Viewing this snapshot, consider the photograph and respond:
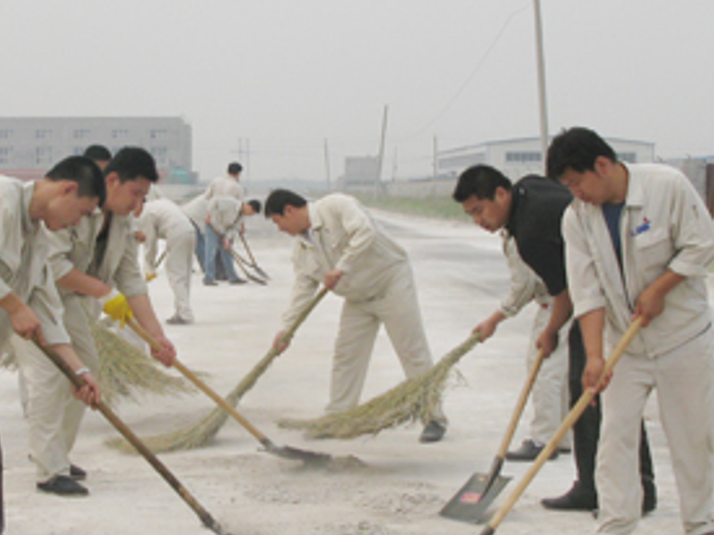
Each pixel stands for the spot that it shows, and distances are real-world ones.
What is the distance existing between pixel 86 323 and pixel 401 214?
57833mm

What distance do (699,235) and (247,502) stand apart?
2.36 m

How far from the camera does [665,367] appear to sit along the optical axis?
5190mm

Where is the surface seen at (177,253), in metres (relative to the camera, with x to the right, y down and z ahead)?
(-1.84, -0.15, 14.01)

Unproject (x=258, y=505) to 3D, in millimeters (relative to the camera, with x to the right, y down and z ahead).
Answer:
(-443, 1070, 6140)

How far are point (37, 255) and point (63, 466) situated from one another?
1893 mm

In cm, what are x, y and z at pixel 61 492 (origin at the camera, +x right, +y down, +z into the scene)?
(-139, 106, 633)

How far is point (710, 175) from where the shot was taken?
2819 centimetres

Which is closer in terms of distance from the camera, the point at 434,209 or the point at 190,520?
the point at 190,520

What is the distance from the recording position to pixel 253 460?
23.6ft

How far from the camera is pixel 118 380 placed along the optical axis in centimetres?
860

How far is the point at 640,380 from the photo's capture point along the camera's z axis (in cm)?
524

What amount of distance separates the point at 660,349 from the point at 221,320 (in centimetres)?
994

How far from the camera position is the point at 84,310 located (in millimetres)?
7191

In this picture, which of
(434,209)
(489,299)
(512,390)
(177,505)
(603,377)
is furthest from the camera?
(434,209)

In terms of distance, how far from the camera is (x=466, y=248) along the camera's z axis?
30344mm

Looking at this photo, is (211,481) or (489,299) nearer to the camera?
(211,481)

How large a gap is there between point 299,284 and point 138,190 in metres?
2.27

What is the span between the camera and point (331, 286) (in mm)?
7640

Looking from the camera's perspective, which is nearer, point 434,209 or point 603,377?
point 603,377

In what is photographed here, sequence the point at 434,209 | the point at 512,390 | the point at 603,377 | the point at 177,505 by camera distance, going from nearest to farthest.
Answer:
1. the point at 603,377
2. the point at 177,505
3. the point at 512,390
4. the point at 434,209

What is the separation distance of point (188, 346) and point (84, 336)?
5.17m

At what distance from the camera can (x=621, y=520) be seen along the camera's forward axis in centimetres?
512
